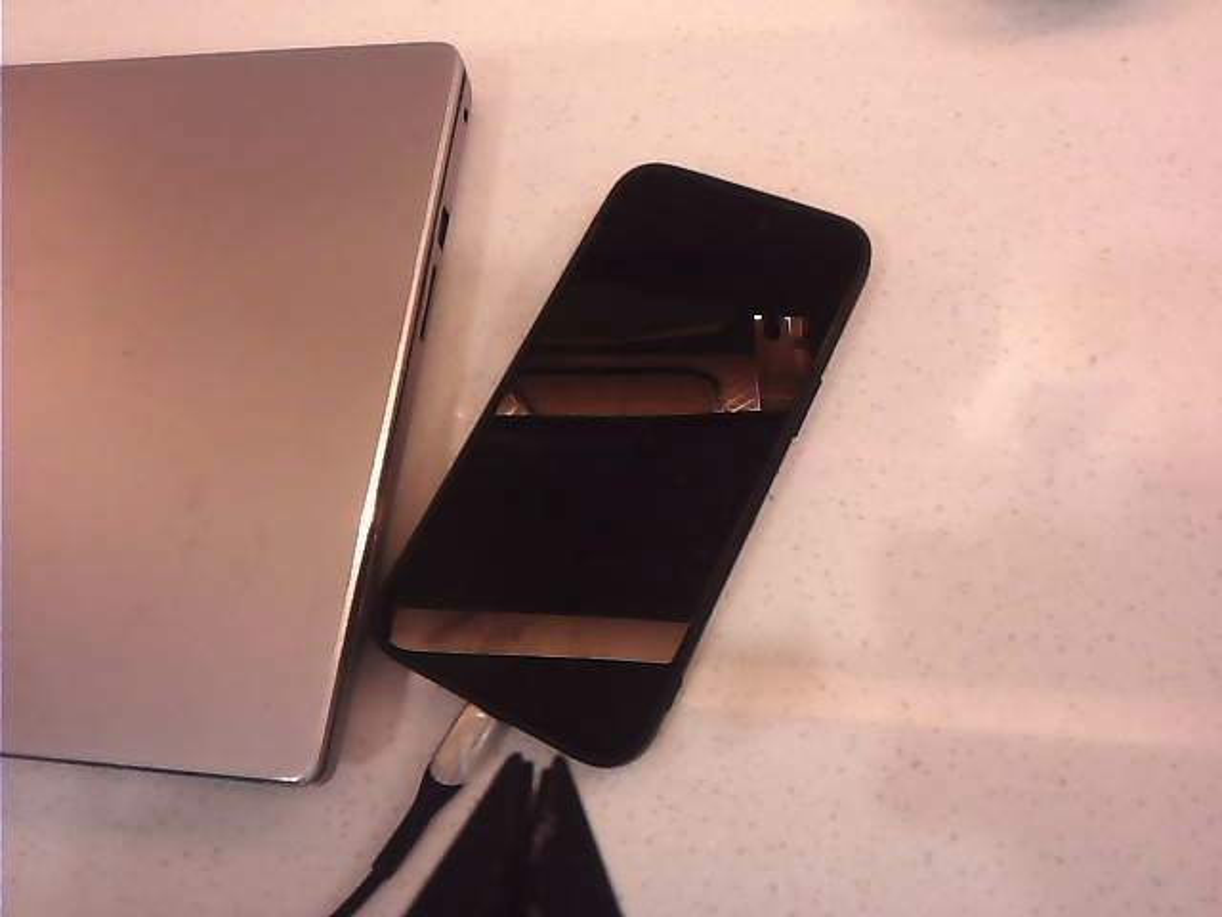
Is the phone nearer the camera than the silver-grey laptop, or is it the reverse?
[A] the phone
[B] the silver-grey laptop
A
Not the length, the width: how wide is the phone?
[A] 11.4 centimetres
[B] 8.0 centimetres
B
Determine the length of the phone.
[A] 7.8 centimetres
[B] 16.6 centimetres
B
